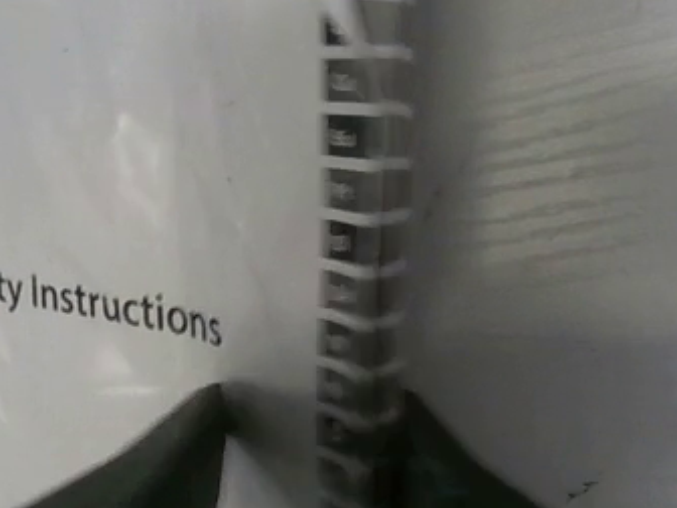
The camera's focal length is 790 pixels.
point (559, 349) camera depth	12.0 centimeters
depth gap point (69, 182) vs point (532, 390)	4.4 centimeters
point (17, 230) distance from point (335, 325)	8.9 centimeters
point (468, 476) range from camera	9.8 centimeters
